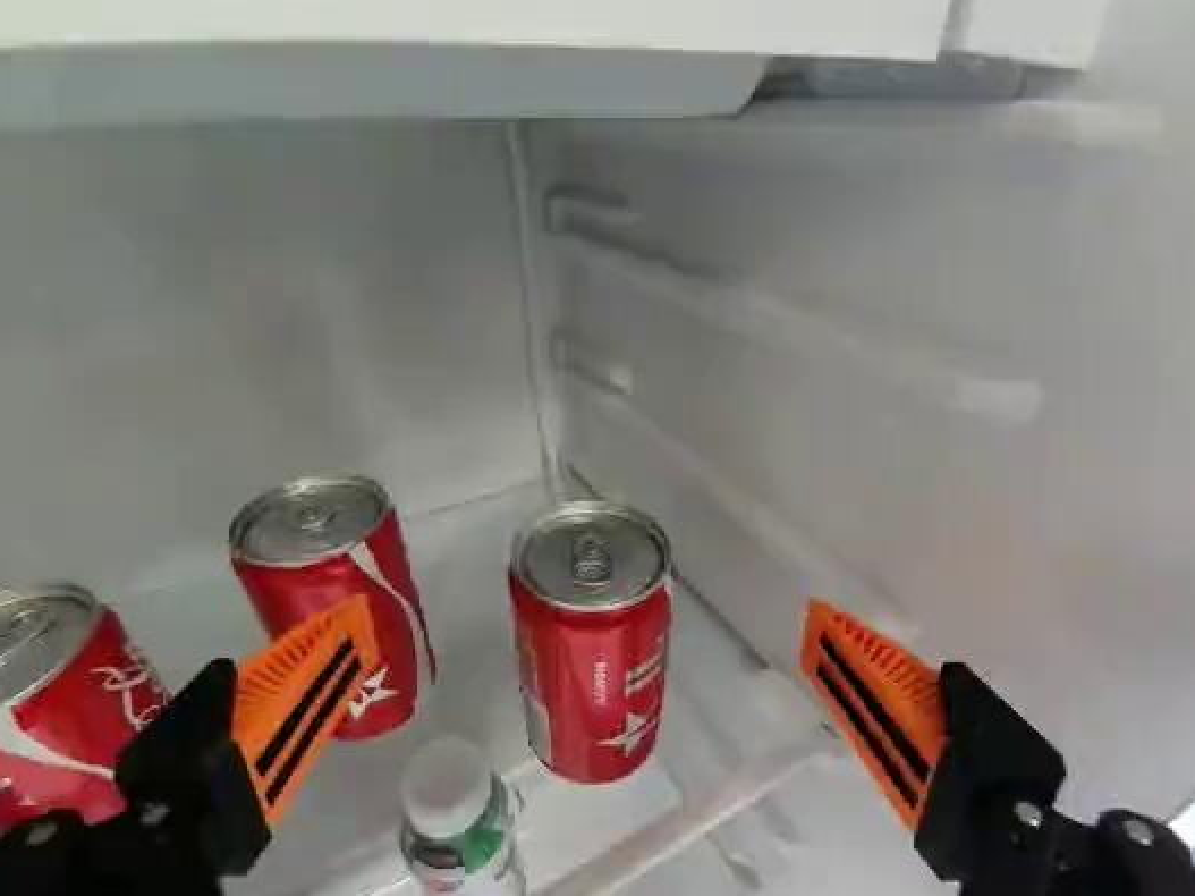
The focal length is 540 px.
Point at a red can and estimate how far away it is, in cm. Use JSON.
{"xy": [590, 568], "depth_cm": 17.4}
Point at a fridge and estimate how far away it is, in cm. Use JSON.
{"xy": [862, 252], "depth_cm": 16.0}
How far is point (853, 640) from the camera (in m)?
0.15
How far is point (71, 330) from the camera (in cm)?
26.8
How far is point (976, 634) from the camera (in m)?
0.16
